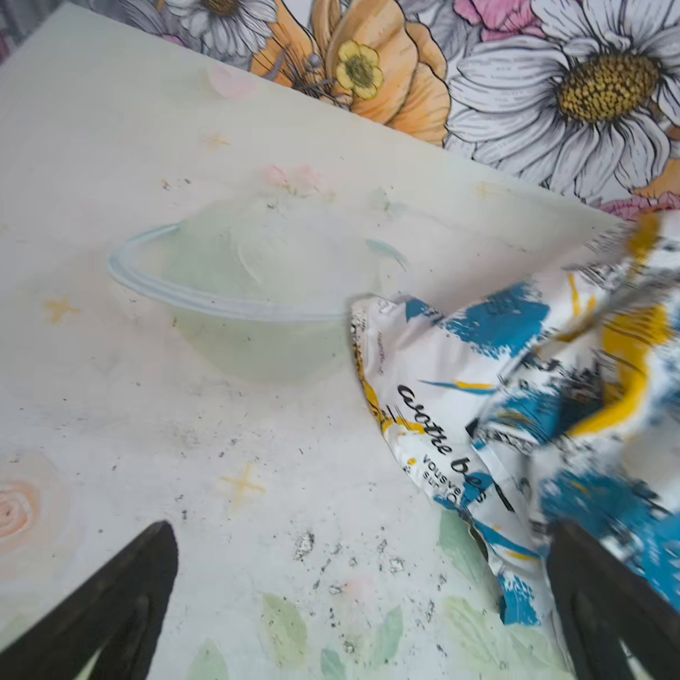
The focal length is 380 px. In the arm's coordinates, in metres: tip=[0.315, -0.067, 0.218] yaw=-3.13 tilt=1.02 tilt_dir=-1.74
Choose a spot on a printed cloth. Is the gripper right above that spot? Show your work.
Printed cloth: at (637, 395)
Going straight down, the gripper lands at: (274, 561)
Offset right in the image ≈ 0.201 m
Offset up in the image ≈ 0.083 m
Image right, in the arm's axes = (cos(yaw), sin(yaw)) = (cos(-3.13), sin(-3.13)) = (-1.000, -0.012)
Image up, in the arm's axes = (-sin(yaw), cos(yaw)) = (0.012, -1.000)
Move = offset right * image right + offset up * image up = 0.201 * (-1.000, -0.012) + 0.083 * (0.012, -1.000) = (-0.200, -0.085) m
New position = tip + move = (0.315, -0.067) + (-0.200, -0.085) = (0.115, -0.152) m
Distance to move = sqrt((-0.200)^2 + (-0.085)^2) = 0.217 m
Lined up (within 0.02 m)? 0.217 >= 0.02, so no
